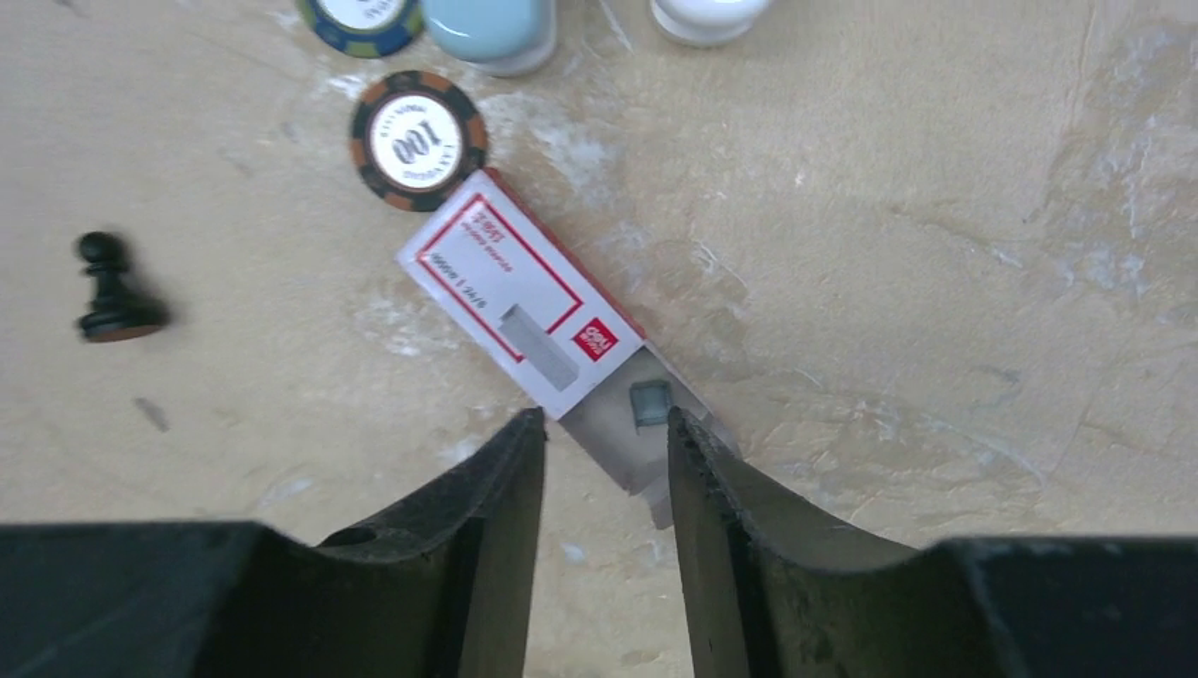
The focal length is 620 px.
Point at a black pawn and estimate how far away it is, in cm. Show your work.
Position in the image: (126, 317)
Edges: (120, 241), (122, 339)
Span in the image = √((122 − 120)² + (339 − 241)²) = 98 px
True span ≈ 3.1 cm
Distance from the camera = focal length × true span / span in the image = 620 × 3.1 / 98 = 19.6 cm
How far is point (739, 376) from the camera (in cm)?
19.6
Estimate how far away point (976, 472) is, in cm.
20.1
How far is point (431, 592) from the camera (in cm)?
6.5
